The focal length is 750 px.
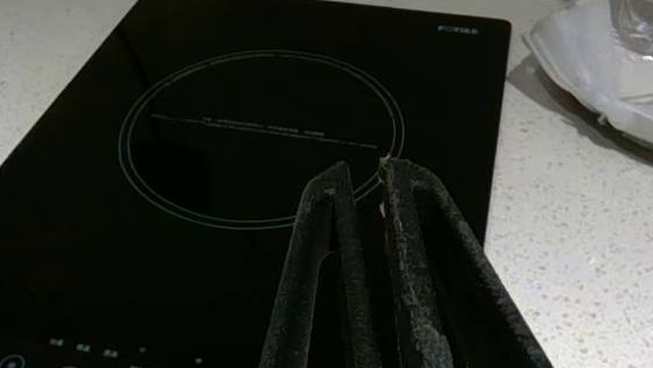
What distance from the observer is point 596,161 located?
48.2 centimetres

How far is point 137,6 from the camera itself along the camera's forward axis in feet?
2.065

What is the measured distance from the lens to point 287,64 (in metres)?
0.562

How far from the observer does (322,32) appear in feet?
1.946

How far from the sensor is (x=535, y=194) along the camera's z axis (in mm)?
460

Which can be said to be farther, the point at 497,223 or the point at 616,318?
the point at 497,223

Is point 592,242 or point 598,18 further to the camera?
point 598,18

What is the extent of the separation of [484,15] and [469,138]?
0.517ft

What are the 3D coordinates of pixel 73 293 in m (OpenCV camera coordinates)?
(-0.138, 0.060, 0.404)

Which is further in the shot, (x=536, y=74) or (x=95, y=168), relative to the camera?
(x=536, y=74)

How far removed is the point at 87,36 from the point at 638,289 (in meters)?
0.446

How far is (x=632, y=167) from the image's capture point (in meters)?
0.478

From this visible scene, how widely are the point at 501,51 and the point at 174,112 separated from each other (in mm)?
248

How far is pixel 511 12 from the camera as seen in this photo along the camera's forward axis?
611 millimetres

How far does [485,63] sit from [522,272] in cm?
19.9

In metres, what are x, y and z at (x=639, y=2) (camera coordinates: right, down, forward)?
(0.209, -0.121, 0.508)

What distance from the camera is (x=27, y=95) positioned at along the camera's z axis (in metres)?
0.547

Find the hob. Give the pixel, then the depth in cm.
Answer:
(223,169), 47.7 cm
